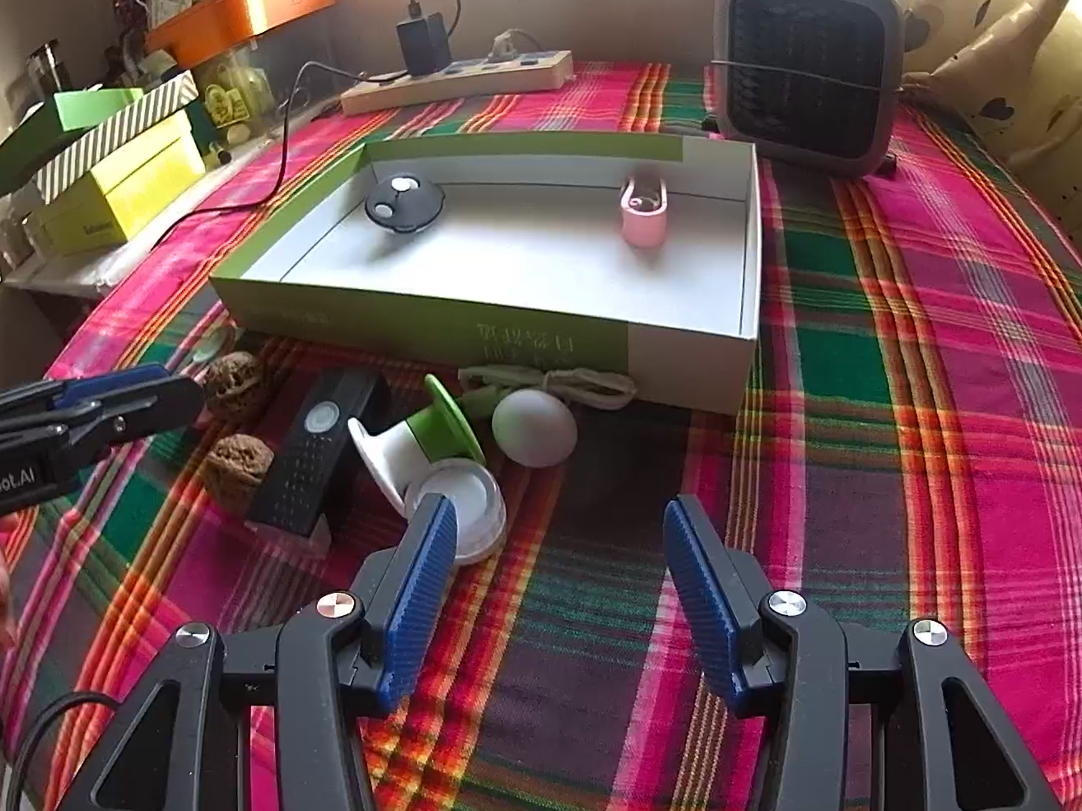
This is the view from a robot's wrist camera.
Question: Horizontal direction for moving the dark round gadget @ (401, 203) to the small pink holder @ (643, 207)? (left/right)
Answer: Right.

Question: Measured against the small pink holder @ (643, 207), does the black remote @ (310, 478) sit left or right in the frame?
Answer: Left.

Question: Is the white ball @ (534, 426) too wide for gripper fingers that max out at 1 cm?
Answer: Yes.

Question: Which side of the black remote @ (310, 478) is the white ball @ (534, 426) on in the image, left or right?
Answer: Right.

